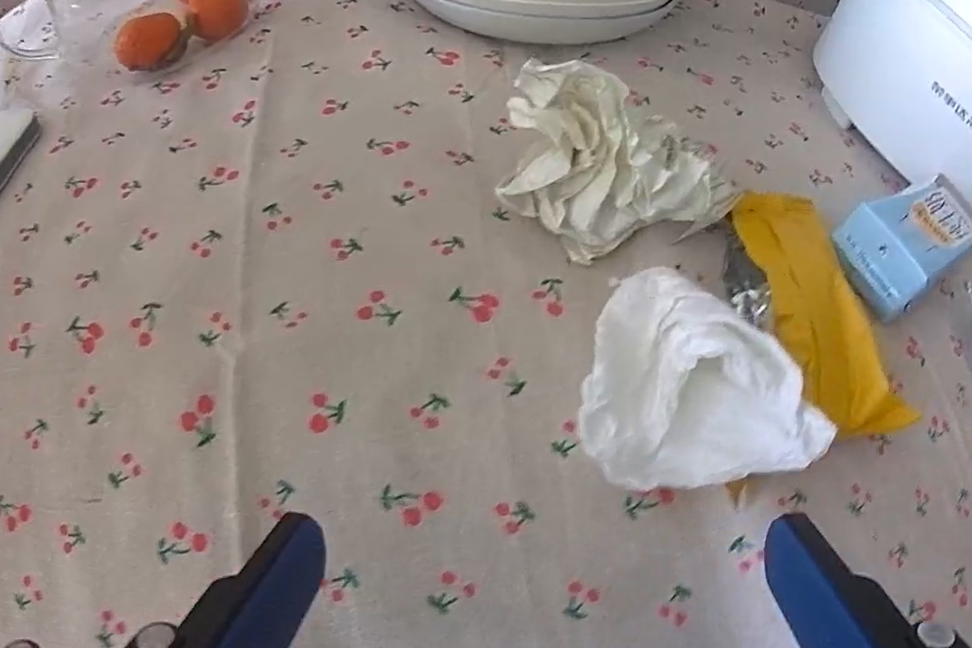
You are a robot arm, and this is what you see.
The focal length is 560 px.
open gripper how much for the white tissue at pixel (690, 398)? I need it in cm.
about 6.9cm

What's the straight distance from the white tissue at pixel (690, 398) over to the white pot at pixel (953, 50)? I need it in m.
about 0.265m

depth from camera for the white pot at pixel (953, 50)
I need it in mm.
about 211mm

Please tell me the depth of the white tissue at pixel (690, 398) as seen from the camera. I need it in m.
about 0.169m

